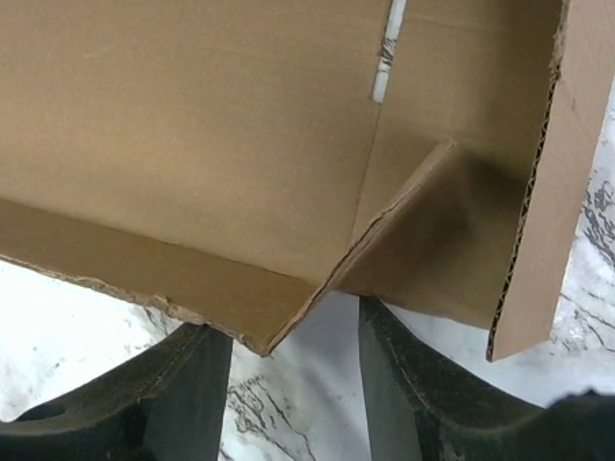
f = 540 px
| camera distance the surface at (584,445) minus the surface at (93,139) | -0.158 m. |
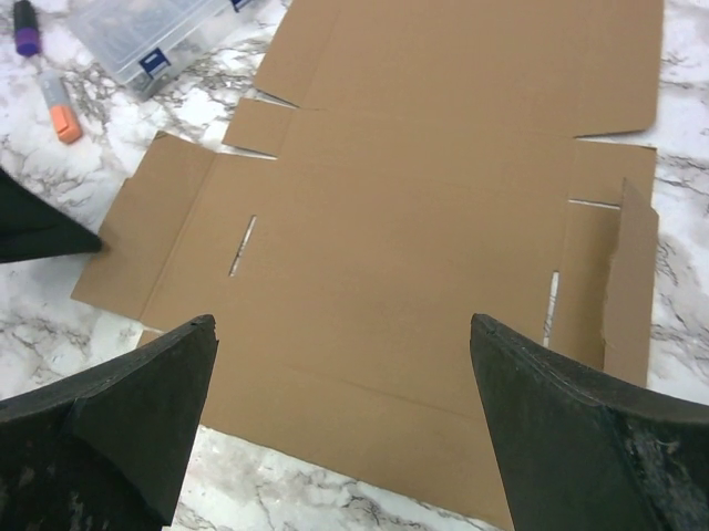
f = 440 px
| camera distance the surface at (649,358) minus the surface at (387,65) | -0.138 m. |
